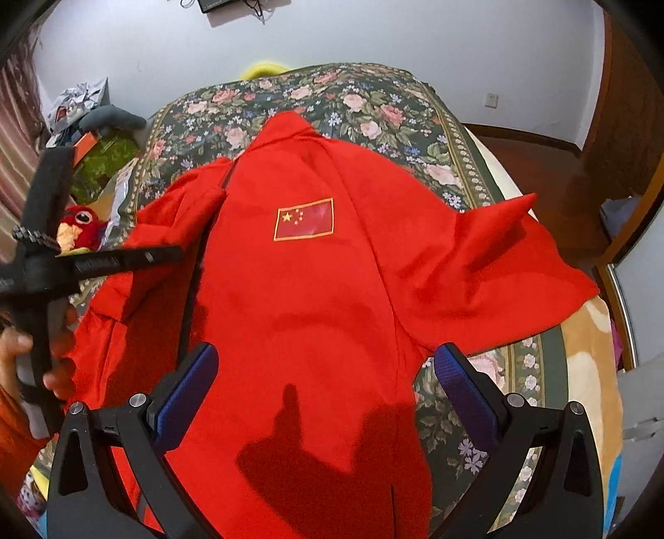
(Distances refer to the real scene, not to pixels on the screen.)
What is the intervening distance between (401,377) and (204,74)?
1569 mm

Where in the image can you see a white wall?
(373,37)

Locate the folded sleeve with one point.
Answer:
(165, 232)

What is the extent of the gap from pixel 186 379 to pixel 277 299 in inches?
5.22

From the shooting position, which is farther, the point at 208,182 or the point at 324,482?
the point at 208,182

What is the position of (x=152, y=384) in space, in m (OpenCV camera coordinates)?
(-0.160, 0.103, 0.182)

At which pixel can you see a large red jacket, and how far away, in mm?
(298, 290), 207 mm

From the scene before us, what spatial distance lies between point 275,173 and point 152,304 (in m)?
0.201

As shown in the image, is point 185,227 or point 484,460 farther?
point 185,227

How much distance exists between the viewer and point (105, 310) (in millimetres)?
264

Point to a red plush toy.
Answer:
[80,226]

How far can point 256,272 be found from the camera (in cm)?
22.4

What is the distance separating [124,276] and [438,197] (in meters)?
0.440

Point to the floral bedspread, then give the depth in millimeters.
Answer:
(357,103), 370 millimeters

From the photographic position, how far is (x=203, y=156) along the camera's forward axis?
0.451 m

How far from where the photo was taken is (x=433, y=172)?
31.3 cm

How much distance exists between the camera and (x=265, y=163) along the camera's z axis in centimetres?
28.0

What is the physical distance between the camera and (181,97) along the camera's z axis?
19.19 inches

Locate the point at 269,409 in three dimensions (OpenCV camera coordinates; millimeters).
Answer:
(-38, 92, 154)

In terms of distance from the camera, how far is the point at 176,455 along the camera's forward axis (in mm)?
131

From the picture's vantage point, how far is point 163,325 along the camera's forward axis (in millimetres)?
217

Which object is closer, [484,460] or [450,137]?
[484,460]
